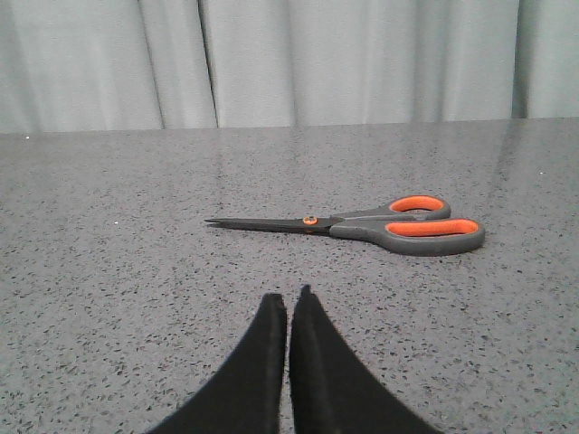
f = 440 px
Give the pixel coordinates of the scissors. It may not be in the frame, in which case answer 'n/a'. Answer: (380, 225)
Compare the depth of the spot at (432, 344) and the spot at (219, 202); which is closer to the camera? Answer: The spot at (432, 344).
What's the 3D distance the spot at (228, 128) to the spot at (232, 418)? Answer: 556 millimeters.
